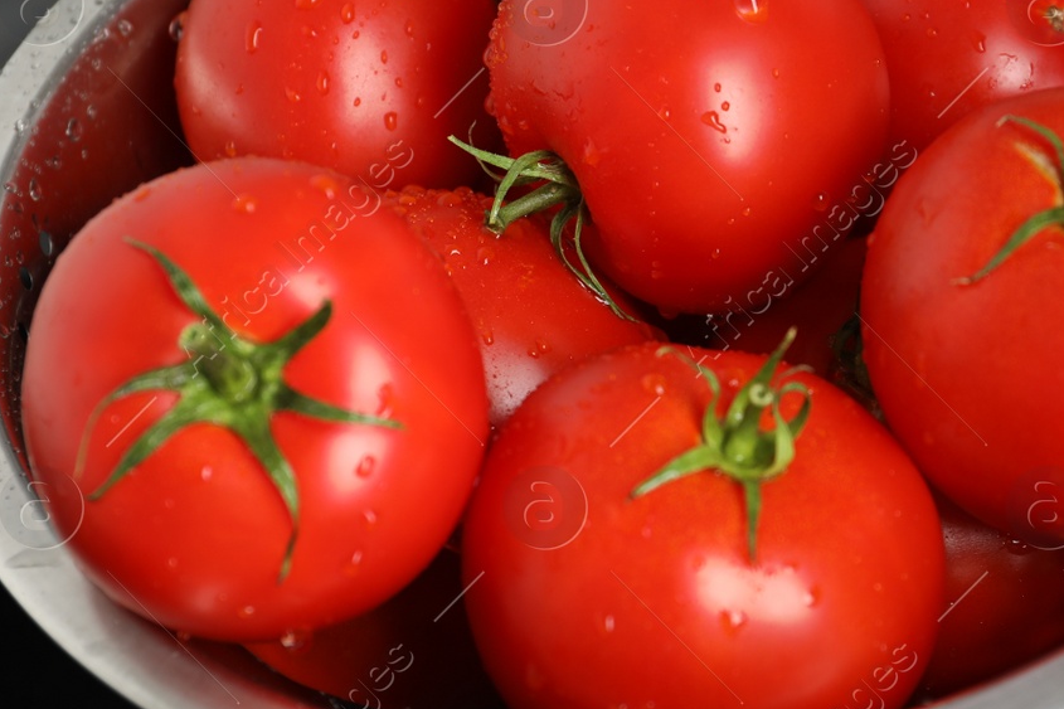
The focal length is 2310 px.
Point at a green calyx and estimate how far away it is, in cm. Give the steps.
Pixel: (226, 391)
Edge pixels: (137, 374), (399, 427)
Size in pixels = sqrt((399 - 137)^2 + (427 - 374)^2) = 267 px
Real size: about 3.7 cm
Depth = focal length * real size / size in pixels = 2310 * 3.7 / 267 = 32.0 cm
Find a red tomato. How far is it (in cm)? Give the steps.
Pixel: (263, 369)
Edge pixels: (212, 163), (292, 631)
Size in pixels = sqrt((292 - 212)^2 + (631 - 163)^2) = 475 px
Real size: about 6.8 cm
Depth = focal length * real size / size in pixels = 2310 * 6.8 / 475 = 33.1 cm
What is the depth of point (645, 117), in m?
0.362
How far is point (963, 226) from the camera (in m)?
0.347
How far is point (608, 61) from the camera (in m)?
0.363
